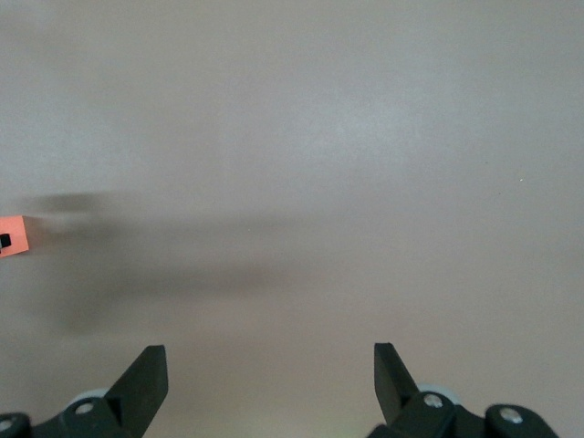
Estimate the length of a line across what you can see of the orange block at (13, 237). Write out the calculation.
Real size ~ 6.6 cm
Endpoints: (12, 216), (14, 254)
Size in pixels = sqrt((14 - 12)**2 + (254 - 216)**2) = 38 px
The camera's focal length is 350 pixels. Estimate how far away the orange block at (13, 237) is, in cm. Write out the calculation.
Depth = focal length * real size / size in pixels = 350 * 6.6 / 38 = 60.8 cm
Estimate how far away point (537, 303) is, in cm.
60.7
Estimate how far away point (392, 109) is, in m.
0.572
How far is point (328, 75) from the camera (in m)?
0.568
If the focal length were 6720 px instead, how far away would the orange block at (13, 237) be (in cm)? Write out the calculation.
Depth = focal length * real size / size in pixels = 6720 * 6.6 / 38 = 1167.2 cm
